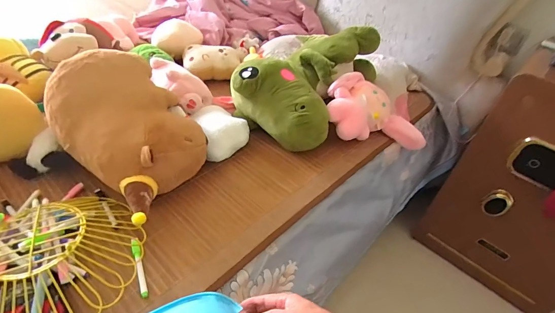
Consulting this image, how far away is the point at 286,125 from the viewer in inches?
28.57

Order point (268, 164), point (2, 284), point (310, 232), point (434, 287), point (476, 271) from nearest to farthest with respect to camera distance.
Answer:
point (2, 284)
point (310, 232)
point (268, 164)
point (476, 271)
point (434, 287)

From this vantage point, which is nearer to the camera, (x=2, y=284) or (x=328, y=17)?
(x=2, y=284)

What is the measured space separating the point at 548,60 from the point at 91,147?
3.540ft

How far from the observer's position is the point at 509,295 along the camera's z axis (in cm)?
109.8

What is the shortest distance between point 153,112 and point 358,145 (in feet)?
1.671

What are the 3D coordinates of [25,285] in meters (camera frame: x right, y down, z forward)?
(-0.345, 0.176, 0.435)

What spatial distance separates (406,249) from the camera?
49.68 inches

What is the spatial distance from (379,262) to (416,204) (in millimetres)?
328

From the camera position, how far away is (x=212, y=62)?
3.329ft

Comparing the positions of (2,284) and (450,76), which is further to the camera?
(450,76)

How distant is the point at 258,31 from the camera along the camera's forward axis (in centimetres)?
131.0

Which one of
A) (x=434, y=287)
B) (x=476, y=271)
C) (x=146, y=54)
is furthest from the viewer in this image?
(x=434, y=287)

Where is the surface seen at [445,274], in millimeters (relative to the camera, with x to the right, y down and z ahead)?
(644, 450, 1215)

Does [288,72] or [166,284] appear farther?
[288,72]

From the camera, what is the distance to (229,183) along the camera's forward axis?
707 millimetres

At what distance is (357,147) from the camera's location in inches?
32.57

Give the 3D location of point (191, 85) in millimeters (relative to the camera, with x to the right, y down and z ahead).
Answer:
(-222, -183, 816)

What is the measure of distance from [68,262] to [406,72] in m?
1.037

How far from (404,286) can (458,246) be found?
31.0cm

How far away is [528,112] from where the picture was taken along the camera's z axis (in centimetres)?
78.5

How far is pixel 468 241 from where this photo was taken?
3.639 feet

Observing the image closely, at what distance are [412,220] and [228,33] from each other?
98.6cm
